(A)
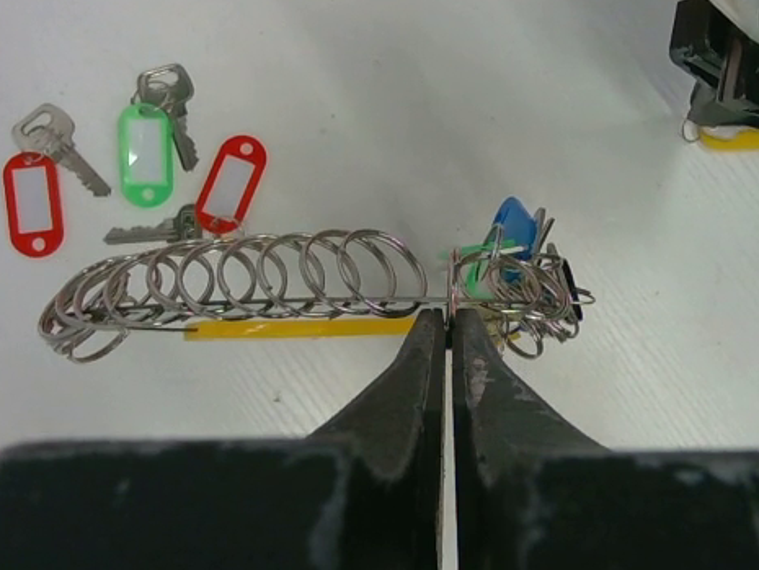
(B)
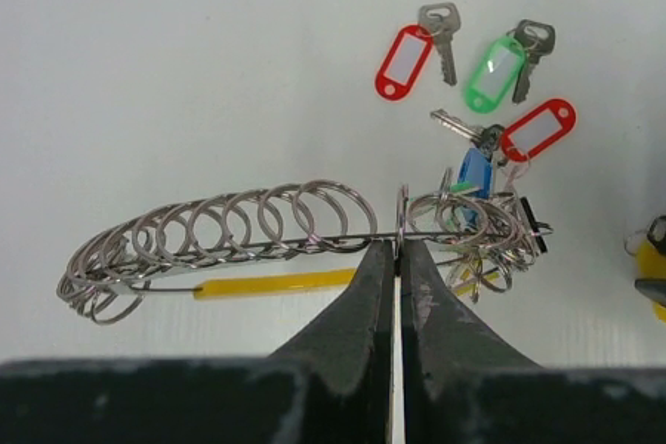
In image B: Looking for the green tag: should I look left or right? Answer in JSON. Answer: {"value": "right"}
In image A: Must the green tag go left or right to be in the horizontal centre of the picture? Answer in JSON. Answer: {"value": "right"}
